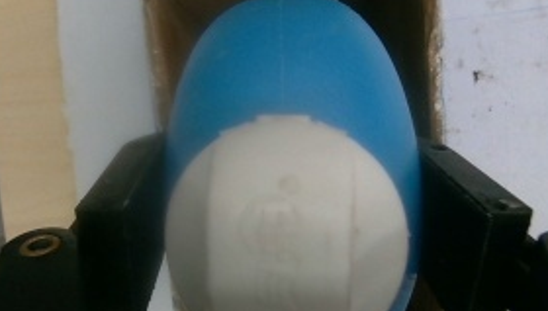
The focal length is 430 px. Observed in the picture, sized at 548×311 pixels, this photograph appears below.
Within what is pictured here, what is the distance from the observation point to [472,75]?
302 mm

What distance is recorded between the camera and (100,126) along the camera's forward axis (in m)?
0.33

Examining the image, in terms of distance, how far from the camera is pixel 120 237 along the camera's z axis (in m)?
0.07

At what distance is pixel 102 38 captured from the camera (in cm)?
32.0

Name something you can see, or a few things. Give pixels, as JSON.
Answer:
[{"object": "white cap", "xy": [292, 180]}]

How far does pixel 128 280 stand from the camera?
75 millimetres

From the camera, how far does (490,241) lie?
7.6cm

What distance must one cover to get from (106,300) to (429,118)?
11.7cm

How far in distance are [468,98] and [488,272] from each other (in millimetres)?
253

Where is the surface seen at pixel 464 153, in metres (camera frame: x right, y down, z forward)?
(0.132, -0.001, 0.306)

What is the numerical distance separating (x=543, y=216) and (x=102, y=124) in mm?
327

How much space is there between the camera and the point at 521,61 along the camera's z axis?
30.0 cm

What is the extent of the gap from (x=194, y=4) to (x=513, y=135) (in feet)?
0.79

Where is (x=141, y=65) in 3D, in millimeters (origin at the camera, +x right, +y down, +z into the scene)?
(-102, -69, 319)

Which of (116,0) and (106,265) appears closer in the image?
(106,265)

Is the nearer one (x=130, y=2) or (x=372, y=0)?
(x=372, y=0)

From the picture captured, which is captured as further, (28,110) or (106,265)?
(28,110)

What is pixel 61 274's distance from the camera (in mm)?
63
